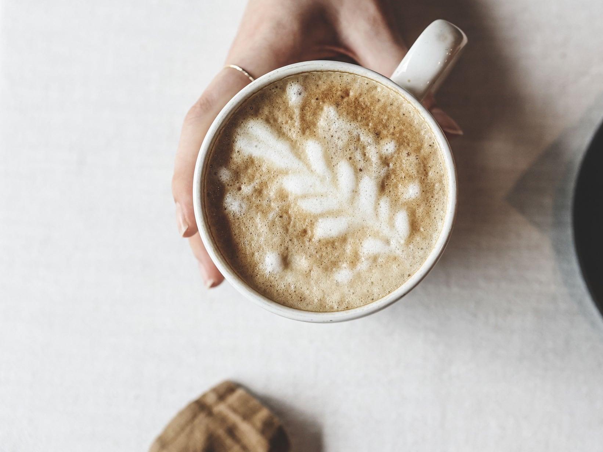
camera-to-white ceramic mug at (411, 89) distance = 0.21 m
camera-to-surface at (183, 55) distance = 0.30 m
camera-to-surface at (103, 335) distance = 0.30 m
